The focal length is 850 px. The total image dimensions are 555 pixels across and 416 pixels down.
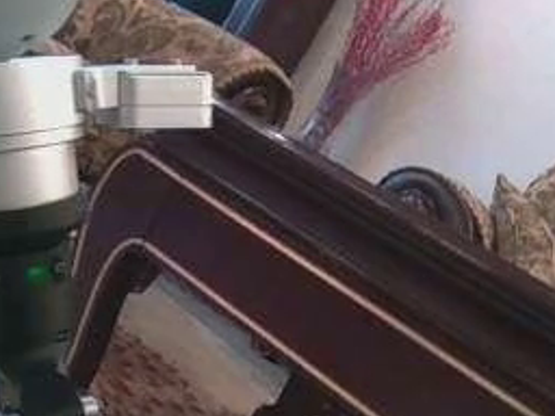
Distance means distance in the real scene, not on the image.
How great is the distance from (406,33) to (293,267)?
246.0 centimetres

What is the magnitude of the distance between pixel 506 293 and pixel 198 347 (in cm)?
134.0

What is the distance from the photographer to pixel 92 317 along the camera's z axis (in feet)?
3.576

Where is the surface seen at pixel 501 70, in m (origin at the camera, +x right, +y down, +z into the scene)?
(0.778, -0.476, 3.154)

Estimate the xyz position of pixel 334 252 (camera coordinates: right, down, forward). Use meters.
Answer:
(0.060, 0.049, 0.926)

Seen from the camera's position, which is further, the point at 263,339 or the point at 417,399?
the point at 263,339

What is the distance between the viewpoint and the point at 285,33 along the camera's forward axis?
3395 mm

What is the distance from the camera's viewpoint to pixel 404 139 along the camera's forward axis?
325.5 cm

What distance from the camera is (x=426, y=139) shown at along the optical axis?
3214mm

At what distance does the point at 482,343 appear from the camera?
83.3 cm

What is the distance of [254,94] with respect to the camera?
1.933 m

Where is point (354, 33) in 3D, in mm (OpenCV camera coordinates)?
(271, -631, 3241)

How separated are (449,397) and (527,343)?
9.1cm

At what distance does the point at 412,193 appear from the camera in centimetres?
218.0

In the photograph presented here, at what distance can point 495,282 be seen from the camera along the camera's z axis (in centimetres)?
81.6

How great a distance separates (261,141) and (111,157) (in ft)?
2.324

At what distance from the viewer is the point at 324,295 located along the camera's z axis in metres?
0.924

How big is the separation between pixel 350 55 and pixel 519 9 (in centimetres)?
60.1

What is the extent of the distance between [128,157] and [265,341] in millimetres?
319
